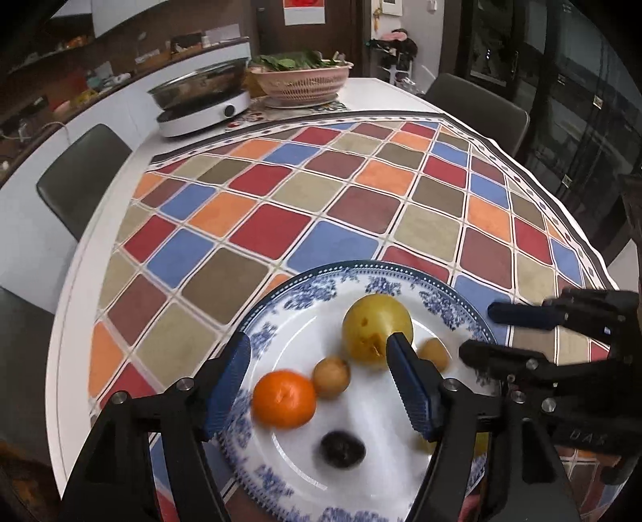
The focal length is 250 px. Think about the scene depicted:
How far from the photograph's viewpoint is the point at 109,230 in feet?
0.936

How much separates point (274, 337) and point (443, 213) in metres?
0.234

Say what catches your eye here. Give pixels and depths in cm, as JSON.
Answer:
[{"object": "dark plum", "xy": [341, 447], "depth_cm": 11.7}, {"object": "orange tangerine", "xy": [282, 397], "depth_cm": 13.0}, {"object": "blue-and-white plate", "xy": [305, 297], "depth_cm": 19.5}, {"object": "pan", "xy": [200, 96], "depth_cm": 39.3}, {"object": "checked tablecloth", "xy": [321, 200], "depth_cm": 27.9}, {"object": "large yellow pear", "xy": [374, 327], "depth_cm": 14.0}]

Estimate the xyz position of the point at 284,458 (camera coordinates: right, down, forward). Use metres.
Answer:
(-0.023, 0.124, 0.130)

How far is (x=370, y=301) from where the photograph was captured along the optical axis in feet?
0.495

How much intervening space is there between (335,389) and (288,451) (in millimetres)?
57

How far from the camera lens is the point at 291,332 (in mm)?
183

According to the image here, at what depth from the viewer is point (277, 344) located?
0.582ft

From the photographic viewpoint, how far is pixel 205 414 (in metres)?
0.064

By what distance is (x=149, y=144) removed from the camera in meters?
0.483

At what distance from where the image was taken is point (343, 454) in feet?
0.378

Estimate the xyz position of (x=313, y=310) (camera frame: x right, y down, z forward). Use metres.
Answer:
(-0.003, 0.029, 0.192)

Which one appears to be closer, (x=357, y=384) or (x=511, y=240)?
(x=357, y=384)

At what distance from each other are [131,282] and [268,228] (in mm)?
175

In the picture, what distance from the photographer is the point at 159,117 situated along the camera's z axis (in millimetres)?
436

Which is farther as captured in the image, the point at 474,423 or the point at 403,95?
the point at 403,95

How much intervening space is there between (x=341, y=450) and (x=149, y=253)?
28.3 cm

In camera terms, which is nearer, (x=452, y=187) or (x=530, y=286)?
(x=530, y=286)
